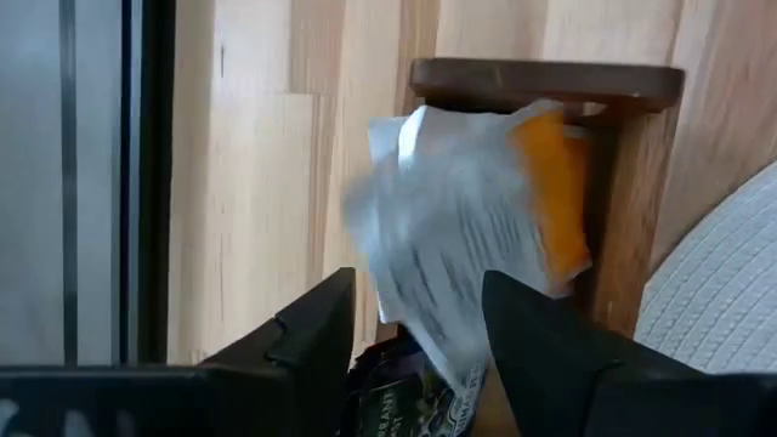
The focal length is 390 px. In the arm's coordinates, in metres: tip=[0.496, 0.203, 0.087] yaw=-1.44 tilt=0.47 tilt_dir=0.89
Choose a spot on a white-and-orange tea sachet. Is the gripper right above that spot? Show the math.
White-and-orange tea sachet: at (468, 231)
Going straight down, the gripper lands at: (427, 291)
Error right in the image ≈ 0.011 m
Error up in the image ≈ 0.017 m
Image right, in the arm's axes = (cos(yaw), sin(yaw)) = (cos(-1.44), sin(-1.44)) = (0.130, -0.991)
Image up, in the arm's axes = (-sin(yaw), cos(yaw)) = (0.991, 0.130)
Move = error right × image right + error up × image up = 0.011 × (0.130, -0.991) + 0.017 × (0.991, 0.130) = (0.018, -0.009) m
New position = tip + move = (0.496, 0.203) + (0.018, -0.009) = (0.514, 0.194) m
Distance to move = √(0.018² + (-0.009)²) = 0.02012 m
Lined up (within 0.02 m)? 0.02012 ≥ 0.02, so no
